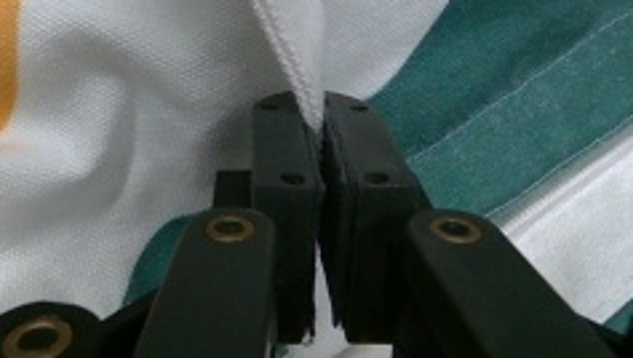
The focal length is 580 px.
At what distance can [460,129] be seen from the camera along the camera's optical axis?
15.2cm

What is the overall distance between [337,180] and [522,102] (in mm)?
86

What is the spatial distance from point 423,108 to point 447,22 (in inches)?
0.86

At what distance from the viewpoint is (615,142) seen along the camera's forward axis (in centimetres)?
16.2

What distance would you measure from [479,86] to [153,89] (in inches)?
3.30

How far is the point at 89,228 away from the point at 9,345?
78 mm

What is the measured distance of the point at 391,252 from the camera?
8.5 centimetres

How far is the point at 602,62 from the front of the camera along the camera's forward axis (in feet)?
0.531

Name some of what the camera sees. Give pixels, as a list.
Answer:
- stitched white hem (271,22)

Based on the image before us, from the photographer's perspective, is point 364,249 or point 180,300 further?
point 364,249

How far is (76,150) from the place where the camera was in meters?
0.121

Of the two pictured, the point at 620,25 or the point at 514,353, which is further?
the point at 620,25

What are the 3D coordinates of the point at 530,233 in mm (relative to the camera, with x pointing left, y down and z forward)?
(-53, 13, 150)

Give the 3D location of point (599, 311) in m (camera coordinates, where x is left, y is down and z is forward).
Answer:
(-0.068, 0.031, 0.147)

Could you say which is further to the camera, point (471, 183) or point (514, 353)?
point (471, 183)

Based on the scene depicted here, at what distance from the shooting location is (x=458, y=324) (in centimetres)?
6.4

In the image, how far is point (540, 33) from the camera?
0.514ft

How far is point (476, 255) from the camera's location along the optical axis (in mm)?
73
